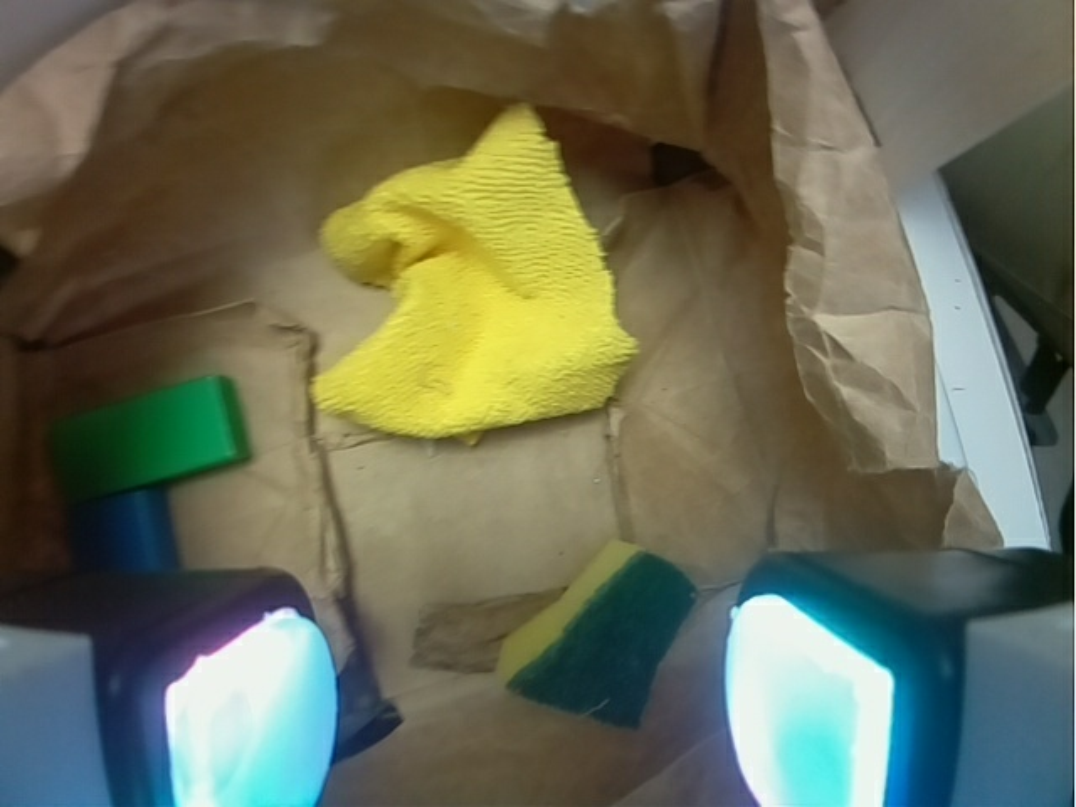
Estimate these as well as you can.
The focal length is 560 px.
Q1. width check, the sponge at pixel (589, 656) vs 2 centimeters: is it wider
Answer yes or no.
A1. Yes

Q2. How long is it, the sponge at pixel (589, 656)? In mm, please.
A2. 53 millimeters

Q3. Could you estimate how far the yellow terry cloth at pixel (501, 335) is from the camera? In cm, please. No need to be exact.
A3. 18 centimeters

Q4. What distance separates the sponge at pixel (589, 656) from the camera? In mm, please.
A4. 162 millimeters

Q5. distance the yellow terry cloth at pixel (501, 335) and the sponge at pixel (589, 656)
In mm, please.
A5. 103 millimeters

